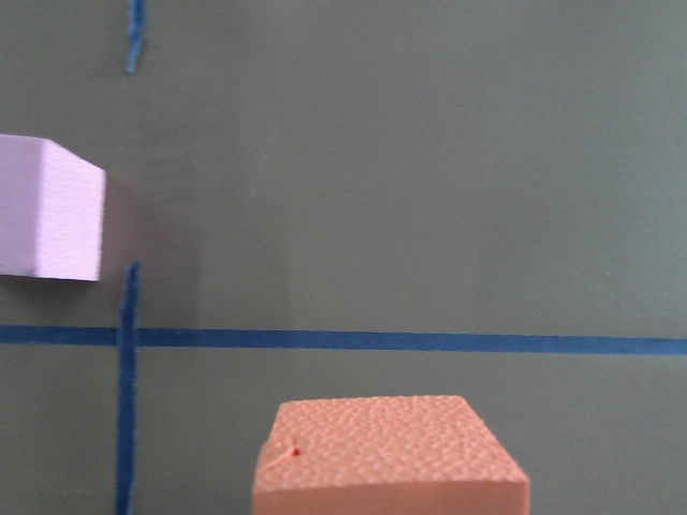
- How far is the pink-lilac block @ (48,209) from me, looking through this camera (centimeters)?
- The camera is separated from the pink-lilac block @ (48,209) by 21.7 centimetres.
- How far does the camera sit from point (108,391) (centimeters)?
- Point (108,391) lies at roughly 26.5 centimetres from the camera.
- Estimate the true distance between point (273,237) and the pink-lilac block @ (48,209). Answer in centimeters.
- Going straight from point (273,237) to the pink-lilac block @ (48,209) covers 10.8 centimetres.
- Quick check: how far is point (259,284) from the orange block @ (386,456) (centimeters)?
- Going straight from point (259,284) to the orange block @ (386,456) covers 18.2 centimetres.
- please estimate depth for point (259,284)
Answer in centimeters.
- Seen from the camera, point (259,284) lies at a depth of 27.5 centimetres.
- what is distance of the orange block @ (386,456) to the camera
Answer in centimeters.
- Measured from the camera, the orange block @ (386,456) is 10.4 centimetres away.
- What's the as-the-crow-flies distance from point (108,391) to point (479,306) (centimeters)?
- A string stretched from point (108,391) to point (479,306) would measure 20.8 centimetres.
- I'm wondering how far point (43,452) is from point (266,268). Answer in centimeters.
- Taking depth into account, point (266,268) and point (43,452) are 15.1 centimetres apart.
